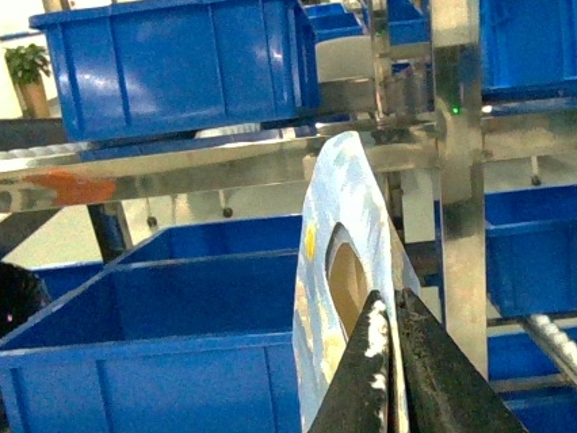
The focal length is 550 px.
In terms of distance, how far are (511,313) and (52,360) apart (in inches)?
28.98

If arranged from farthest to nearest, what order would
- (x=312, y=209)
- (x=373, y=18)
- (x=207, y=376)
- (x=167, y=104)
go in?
(x=373, y=18) > (x=167, y=104) > (x=207, y=376) > (x=312, y=209)

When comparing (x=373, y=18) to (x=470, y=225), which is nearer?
(x=470, y=225)

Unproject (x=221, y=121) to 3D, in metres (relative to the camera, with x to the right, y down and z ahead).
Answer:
(-0.090, -0.131, 0.746)

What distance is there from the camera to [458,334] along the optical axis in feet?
1.667

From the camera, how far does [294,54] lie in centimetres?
74.0

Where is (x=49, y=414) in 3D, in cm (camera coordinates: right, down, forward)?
(-27.4, 22.9, 66.7)

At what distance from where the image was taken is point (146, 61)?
0.739m

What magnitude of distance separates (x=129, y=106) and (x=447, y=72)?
48.6 centimetres

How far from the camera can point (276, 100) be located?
0.739 meters

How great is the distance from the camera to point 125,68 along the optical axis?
2.443 feet

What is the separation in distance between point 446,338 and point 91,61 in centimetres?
76.0

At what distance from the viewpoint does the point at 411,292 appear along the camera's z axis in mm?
92

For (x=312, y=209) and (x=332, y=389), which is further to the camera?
(x=312, y=209)

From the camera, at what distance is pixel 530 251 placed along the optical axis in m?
0.929

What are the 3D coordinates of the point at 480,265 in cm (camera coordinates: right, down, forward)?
(17.2, 4.4, 47.8)

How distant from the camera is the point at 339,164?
0.142 metres

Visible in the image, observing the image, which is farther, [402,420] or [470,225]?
[470,225]

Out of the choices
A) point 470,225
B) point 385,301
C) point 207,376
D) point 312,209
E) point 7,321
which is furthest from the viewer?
point 7,321

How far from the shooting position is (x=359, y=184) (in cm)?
12.7

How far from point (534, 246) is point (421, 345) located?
37.09 inches

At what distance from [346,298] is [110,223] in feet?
4.108
